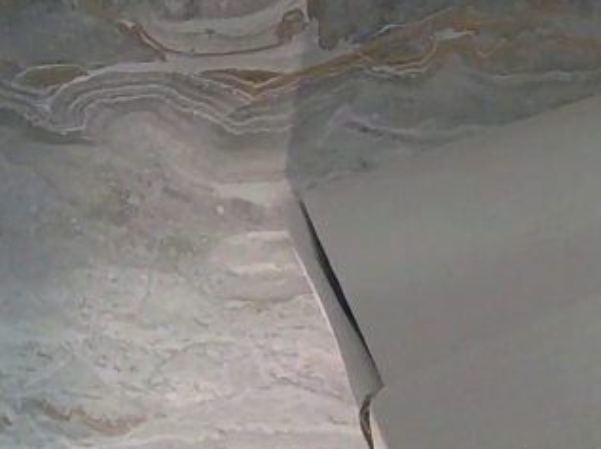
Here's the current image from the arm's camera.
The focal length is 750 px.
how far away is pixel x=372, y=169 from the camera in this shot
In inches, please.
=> about 8.9 in
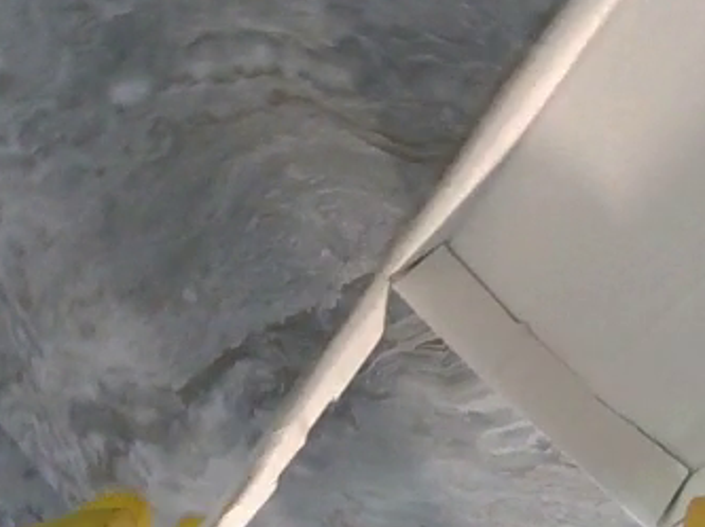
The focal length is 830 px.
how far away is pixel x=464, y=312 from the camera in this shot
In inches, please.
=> about 12.7 in
